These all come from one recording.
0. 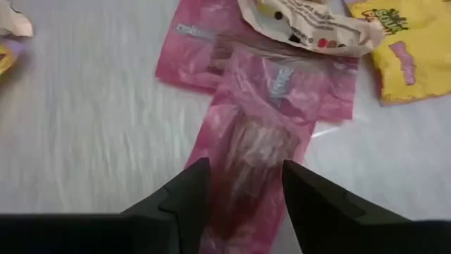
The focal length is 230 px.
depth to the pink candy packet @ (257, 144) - 11.5 cm
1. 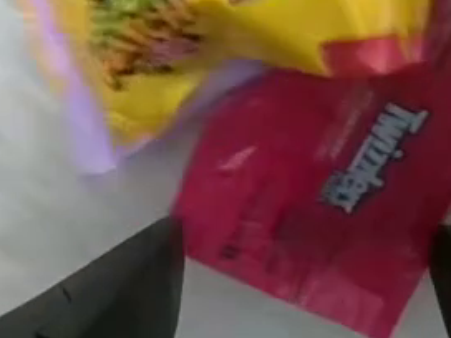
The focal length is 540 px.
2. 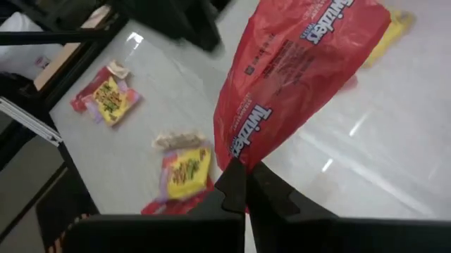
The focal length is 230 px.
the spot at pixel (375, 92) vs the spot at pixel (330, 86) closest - the spot at pixel (330, 86)
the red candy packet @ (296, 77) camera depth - 9.0 cm
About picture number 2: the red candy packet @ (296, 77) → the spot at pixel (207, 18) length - 9.1 cm
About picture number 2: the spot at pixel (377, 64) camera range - 26.7 cm
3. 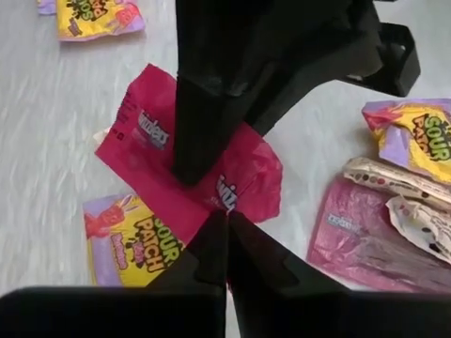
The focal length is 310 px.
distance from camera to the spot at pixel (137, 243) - 19.4 cm
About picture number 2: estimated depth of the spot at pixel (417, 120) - 22.9 cm
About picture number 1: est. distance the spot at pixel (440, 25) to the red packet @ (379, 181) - 2.9 cm
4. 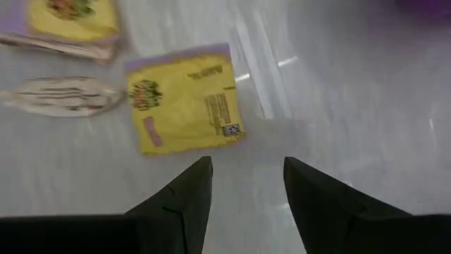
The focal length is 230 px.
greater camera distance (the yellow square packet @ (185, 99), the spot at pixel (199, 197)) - the yellow square packet @ (185, 99)
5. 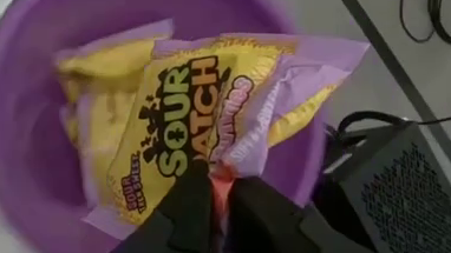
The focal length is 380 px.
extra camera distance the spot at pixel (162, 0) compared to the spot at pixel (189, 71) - 10.5 cm
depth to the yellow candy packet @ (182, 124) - 11.6 cm
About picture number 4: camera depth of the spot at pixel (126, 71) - 17.2 cm
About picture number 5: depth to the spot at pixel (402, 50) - 166.7 cm
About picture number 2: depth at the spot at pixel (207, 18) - 15.2 cm
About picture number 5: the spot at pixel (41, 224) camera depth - 15.4 cm
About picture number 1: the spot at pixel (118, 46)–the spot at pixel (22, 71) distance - 3.4 cm
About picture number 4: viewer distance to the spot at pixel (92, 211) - 18.2 cm
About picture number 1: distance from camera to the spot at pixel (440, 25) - 8.2 cm
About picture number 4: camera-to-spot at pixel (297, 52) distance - 16.9 cm
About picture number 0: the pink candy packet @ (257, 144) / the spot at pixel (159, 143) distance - 5.3 cm
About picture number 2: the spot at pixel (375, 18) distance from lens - 8.7 cm
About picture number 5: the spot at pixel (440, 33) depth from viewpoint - 178.1 cm
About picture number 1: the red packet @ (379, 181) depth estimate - 9.6 cm
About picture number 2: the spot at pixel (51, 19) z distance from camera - 232.1 cm
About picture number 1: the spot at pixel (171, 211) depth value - 11.3 cm
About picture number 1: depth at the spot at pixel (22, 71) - 11.6 cm
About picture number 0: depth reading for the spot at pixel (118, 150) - 12.6 cm
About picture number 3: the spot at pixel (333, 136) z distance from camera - 25.1 cm
